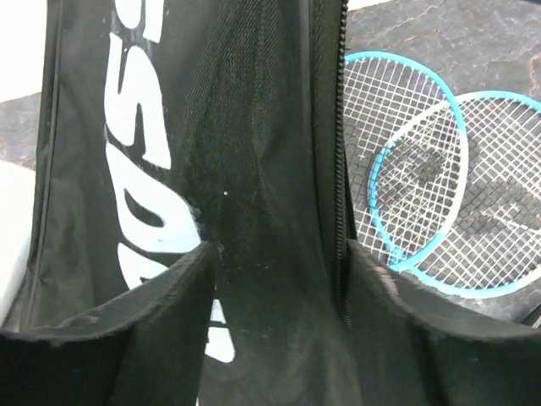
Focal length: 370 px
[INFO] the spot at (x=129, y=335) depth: 67 mm
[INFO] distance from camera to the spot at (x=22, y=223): 350 mm
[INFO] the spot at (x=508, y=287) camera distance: 333 mm
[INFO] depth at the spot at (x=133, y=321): 73 mm
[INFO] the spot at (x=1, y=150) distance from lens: 426 mm
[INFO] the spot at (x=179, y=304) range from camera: 96 mm
